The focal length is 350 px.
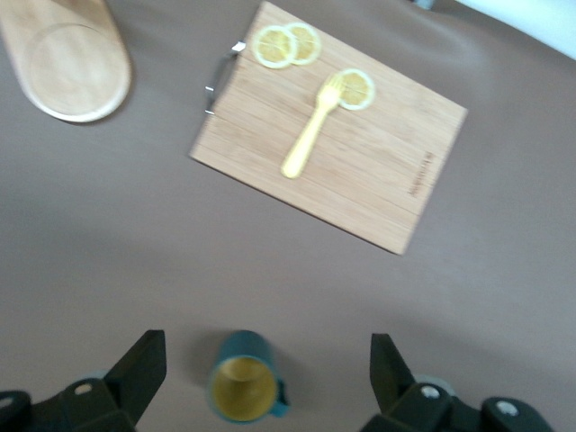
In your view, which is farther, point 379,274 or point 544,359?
point 544,359

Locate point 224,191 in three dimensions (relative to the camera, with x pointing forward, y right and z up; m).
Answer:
(0.489, -0.093, 0.040)

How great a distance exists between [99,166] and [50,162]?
0.062m

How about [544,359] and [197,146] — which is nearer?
[197,146]

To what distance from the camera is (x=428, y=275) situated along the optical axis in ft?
1.728

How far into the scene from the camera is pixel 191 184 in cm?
48.3

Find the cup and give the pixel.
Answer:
(245, 387)

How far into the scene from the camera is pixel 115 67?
463mm

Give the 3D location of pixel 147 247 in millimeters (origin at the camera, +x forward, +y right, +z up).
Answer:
(478, -197, -37)

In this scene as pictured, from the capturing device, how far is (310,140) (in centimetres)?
48.3

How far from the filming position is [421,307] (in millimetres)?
526

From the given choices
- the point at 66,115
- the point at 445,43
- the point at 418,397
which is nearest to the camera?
the point at 418,397

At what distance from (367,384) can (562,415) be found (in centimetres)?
32.7

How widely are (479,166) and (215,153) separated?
1.296ft

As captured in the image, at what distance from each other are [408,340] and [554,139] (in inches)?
15.40

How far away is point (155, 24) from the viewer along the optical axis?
0.475m

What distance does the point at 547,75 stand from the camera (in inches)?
21.32

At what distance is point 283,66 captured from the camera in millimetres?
475
